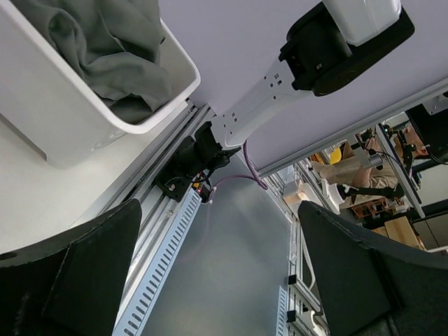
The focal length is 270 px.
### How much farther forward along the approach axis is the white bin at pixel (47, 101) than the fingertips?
17.5 cm

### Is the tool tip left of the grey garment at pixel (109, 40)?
no

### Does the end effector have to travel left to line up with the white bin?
yes

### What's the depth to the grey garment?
36.8 cm

